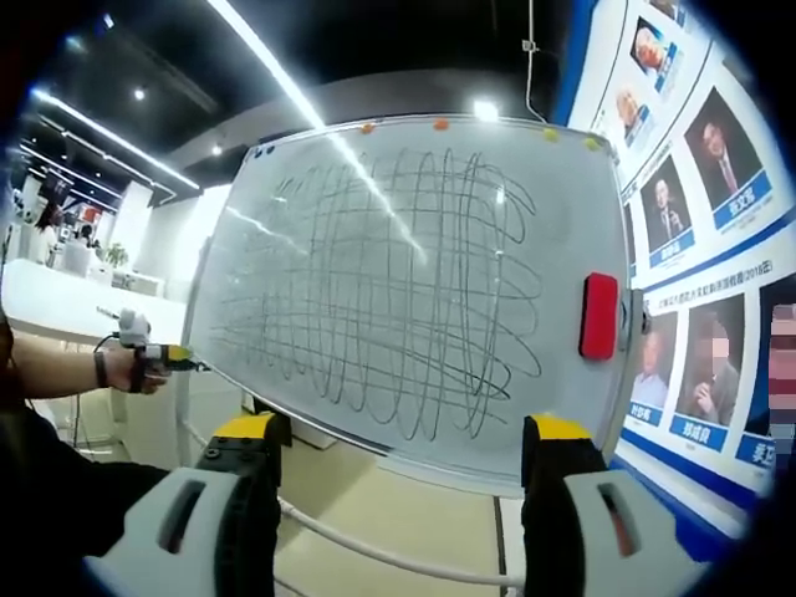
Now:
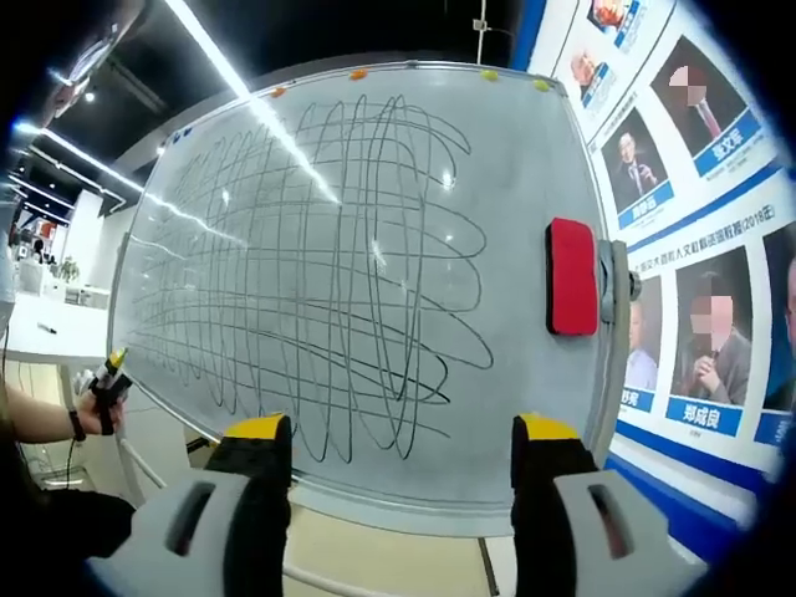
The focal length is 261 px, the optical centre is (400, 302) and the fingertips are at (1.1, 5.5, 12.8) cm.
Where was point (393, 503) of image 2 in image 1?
[461, 474]
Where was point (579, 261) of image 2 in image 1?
[605, 305]
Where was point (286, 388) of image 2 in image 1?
[391, 384]
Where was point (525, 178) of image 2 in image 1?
[574, 235]
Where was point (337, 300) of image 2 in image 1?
[437, 322]
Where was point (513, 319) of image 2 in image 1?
[556, 343]
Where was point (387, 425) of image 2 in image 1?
[464, 414]
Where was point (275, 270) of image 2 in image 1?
[385, 295]
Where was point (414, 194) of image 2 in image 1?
[494, 248]
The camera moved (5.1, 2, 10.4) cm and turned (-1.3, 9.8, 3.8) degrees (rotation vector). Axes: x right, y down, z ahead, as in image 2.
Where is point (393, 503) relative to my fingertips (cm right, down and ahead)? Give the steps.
In image 1: (461, 474)
Lens distortion: too large to triangulate
Depth: about 20.8 cm
Right of the camera: about -0.7 cm
Down from the camera: about 20.4 cm
From the fingertips = (right, down, depth) - fingertips = (-0.7, 20.4, 20.8) - (1.1, 5.5, 12.8) = (-1.8, 14.9, 8.0) cm
Between the fingers? no
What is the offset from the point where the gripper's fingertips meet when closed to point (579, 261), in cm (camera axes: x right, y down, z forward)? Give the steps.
In image 1: (605, 305)
Lens distortion: too large to triangulate
Depth: about 20.0 cm
Right of the camera: about 16.7 cm
Down from the camera: about -3.8 cm
From the fingertips = (right, down, depth) - fingertips = (16.7, -3.8, 20.0) - (1.1, 5.5, 12.8) = (15.6, -9.3, 7.2) cm
Between the fingers? no
